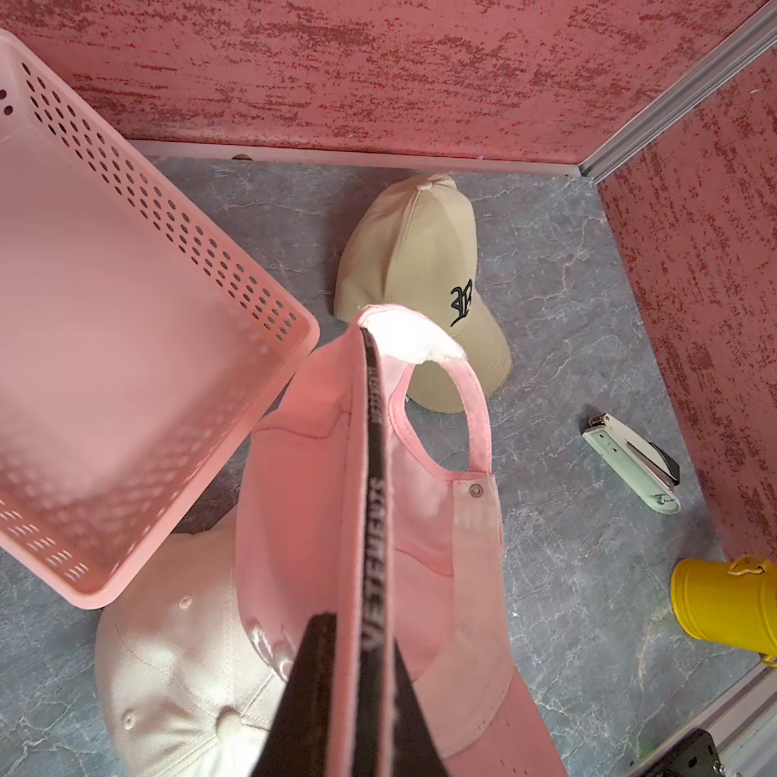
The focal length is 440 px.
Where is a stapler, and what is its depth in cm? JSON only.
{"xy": [631, 463], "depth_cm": 56.6}
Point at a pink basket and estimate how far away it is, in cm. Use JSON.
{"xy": [162, 203], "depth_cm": 37.4}
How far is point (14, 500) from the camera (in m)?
0.331
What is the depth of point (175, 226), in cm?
38.7
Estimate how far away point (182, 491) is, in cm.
30.6
